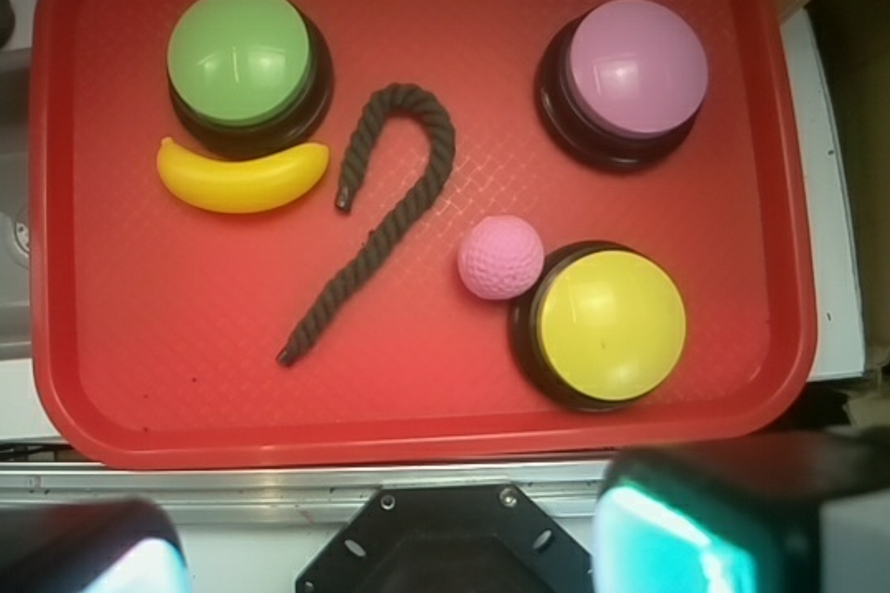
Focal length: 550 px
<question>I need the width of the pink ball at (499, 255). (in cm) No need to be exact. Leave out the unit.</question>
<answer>4</answer>
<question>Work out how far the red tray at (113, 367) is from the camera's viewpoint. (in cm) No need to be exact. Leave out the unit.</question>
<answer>28</answer>
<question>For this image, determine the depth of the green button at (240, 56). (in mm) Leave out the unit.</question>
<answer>249</answer>
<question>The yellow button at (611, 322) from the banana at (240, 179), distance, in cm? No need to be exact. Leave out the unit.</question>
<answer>19</answer>
